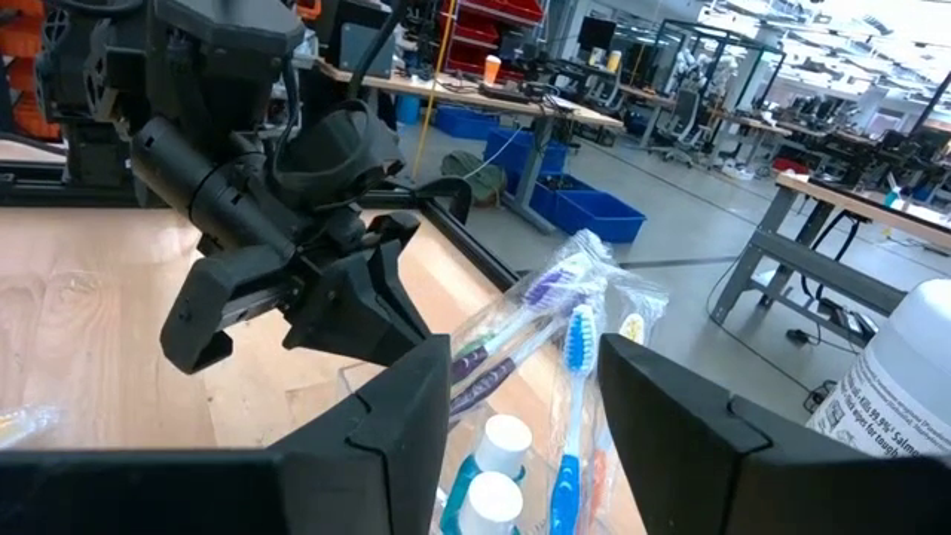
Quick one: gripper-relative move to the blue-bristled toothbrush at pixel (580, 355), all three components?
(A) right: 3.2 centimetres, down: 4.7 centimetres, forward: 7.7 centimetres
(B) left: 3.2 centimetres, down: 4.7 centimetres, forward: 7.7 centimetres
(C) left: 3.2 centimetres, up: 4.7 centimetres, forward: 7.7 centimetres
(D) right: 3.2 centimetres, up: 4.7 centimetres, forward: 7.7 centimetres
A
